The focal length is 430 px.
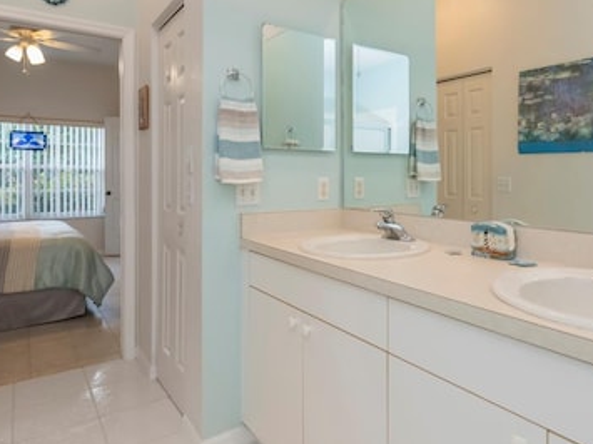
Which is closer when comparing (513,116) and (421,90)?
(513,116)

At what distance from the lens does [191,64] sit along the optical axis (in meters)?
1.86

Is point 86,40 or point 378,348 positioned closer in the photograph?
point 378,348

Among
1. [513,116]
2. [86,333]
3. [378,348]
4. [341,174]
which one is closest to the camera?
[378,348]

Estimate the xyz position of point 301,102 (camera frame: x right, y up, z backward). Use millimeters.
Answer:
(30, 579, -1995)

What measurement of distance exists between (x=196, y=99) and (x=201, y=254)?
66 cm

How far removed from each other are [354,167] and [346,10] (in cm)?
80

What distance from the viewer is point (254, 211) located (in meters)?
1.91

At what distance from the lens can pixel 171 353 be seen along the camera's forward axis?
7.70 feet

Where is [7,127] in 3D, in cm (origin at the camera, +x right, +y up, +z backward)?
(-383, 130, -587)

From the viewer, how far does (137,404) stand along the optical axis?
7.77ft

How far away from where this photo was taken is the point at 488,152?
5.06 ft

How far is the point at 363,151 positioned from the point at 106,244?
5.45 metres

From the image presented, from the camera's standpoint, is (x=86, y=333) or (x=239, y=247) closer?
(x=239, y=247)

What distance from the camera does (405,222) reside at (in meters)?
1.87

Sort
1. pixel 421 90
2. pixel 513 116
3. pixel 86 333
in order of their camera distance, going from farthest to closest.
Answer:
1. pixel 86 333
2. pixel 421 90
3. pixel 513 116

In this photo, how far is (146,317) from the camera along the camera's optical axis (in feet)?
8.96

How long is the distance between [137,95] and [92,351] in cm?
173

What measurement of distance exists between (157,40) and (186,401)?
1904mm

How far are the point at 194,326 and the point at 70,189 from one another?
5.32 m

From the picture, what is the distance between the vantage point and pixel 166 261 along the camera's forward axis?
243 cm

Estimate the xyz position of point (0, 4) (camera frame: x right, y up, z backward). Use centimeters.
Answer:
(-160, 120, -233)

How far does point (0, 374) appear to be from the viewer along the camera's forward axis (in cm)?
273
